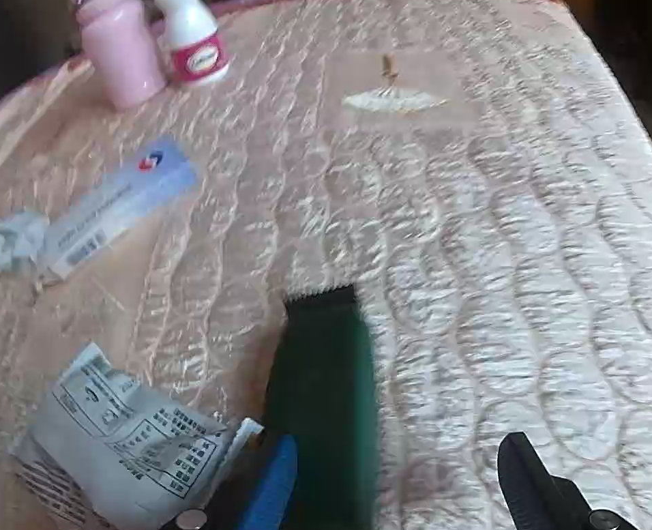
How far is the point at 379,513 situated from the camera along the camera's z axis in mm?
122

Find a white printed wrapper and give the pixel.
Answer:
(127, 447)

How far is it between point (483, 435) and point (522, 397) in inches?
0.84

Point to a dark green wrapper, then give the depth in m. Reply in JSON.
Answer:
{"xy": [329, 406], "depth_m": 0.127}

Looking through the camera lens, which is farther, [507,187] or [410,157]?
[410,157]

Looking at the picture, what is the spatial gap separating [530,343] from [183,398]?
5.72 inches

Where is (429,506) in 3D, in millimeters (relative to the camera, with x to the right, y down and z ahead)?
(33, 80, 120)

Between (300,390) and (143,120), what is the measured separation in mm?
322

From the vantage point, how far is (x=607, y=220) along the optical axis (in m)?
0.18

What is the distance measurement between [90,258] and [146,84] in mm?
220

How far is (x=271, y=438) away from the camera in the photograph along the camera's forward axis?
4.23 inches

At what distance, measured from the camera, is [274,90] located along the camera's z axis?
1.049 ft

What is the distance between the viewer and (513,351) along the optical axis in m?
0.15

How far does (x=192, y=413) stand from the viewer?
14.7 centimetres

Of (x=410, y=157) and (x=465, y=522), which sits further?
(x=410, y=157)

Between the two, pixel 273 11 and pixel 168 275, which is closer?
pixel 168 275

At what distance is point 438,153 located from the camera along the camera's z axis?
23.0 cm

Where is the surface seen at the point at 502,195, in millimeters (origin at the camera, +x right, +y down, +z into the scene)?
(89, -38, 200)

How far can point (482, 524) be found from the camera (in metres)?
0.11
